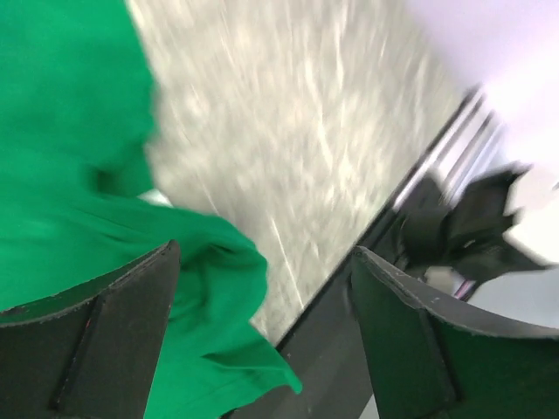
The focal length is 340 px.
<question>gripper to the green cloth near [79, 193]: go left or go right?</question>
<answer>Left.</answer>
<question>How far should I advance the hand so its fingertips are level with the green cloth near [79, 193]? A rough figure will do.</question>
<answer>0.08 m.</answer>
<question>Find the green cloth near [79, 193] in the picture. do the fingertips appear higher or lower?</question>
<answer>Lower.</answer>
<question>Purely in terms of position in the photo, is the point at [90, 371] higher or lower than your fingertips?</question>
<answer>Lower.</answer>
